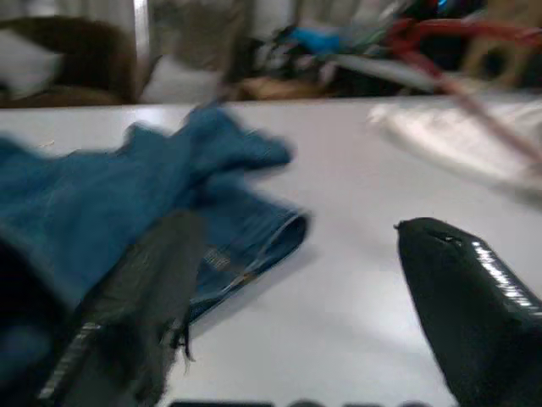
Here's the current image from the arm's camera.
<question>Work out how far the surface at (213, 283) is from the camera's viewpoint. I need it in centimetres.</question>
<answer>23.9 cm</answer>
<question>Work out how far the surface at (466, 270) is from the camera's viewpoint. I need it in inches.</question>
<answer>2.8 in</answer>
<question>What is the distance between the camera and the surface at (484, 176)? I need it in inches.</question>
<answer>19.3 in</answer>
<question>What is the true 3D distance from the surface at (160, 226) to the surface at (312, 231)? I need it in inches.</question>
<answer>9.3 in</answer>
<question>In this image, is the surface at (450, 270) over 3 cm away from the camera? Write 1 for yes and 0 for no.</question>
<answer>1</answer>
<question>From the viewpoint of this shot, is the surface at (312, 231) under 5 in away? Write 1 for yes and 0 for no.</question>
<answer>0</answer>
